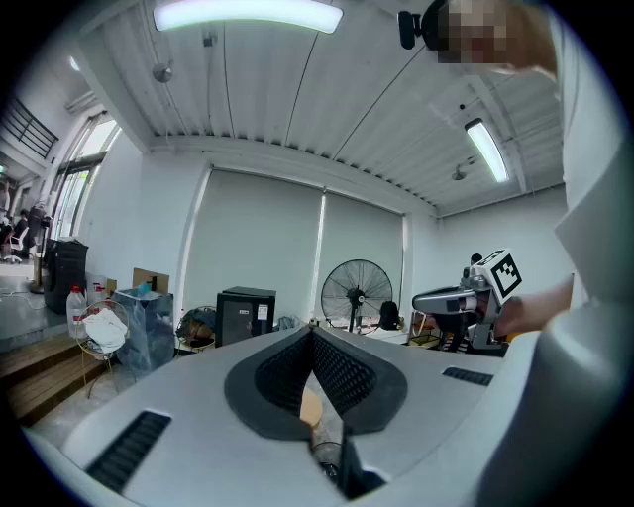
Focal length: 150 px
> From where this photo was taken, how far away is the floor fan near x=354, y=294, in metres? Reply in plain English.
1.51 metres from the camera.
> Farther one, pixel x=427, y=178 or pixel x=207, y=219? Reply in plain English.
Pixel x=427, y=178 is farther.
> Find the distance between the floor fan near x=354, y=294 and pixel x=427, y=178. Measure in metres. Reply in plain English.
~2.31 metres
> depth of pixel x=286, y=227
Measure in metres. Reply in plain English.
2.03 metres, roughly.
